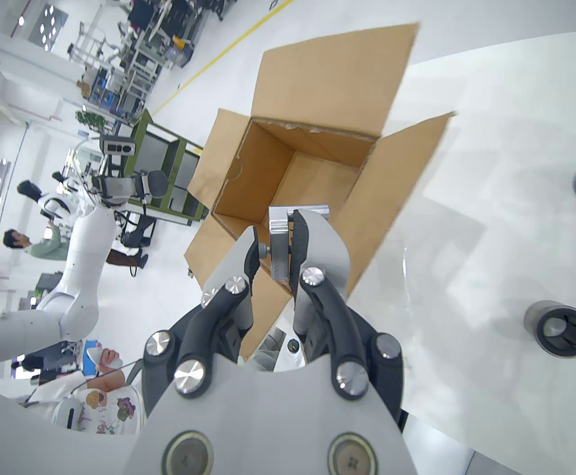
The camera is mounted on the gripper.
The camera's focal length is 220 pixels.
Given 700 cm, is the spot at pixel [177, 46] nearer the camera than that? yes
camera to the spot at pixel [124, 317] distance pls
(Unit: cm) 300.9
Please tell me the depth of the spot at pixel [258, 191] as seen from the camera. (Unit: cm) 54.4
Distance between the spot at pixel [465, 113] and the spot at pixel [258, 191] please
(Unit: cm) 43.2
